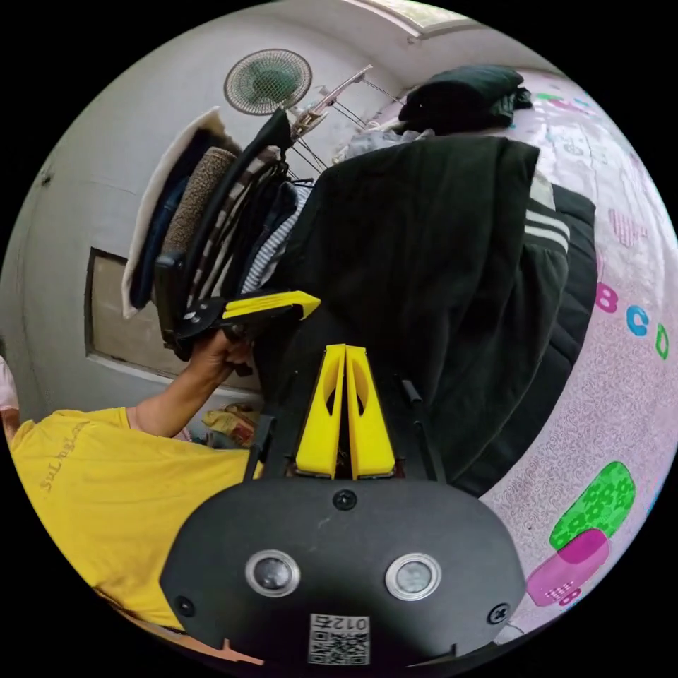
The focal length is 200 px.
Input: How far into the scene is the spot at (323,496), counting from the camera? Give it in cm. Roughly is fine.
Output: 4
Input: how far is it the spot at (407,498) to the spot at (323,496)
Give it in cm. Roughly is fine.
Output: 2
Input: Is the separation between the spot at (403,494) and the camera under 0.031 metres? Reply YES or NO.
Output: NO
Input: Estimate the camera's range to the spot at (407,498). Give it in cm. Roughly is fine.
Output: 4
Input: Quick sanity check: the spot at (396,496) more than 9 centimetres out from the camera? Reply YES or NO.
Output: NO
